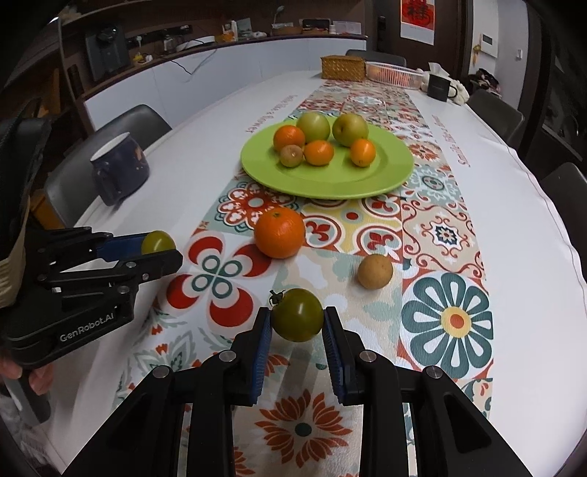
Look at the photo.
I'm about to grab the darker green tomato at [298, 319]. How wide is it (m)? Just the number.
0.03
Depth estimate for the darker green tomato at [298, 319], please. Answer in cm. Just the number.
11
